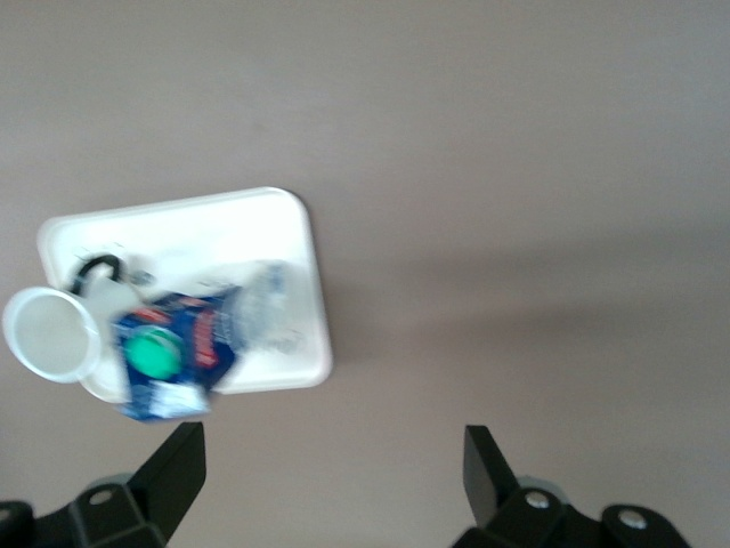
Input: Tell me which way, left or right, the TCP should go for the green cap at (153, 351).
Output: left
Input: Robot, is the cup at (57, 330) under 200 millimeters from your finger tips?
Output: No
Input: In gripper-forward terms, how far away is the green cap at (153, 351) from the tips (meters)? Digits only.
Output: 0.127
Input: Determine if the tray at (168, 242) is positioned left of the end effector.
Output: Yes
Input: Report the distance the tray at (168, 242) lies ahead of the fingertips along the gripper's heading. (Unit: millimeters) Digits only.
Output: 333
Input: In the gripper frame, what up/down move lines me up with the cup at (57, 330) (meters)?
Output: down 0.033
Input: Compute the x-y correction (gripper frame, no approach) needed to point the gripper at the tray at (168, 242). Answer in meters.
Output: left 0.207, up 0.058
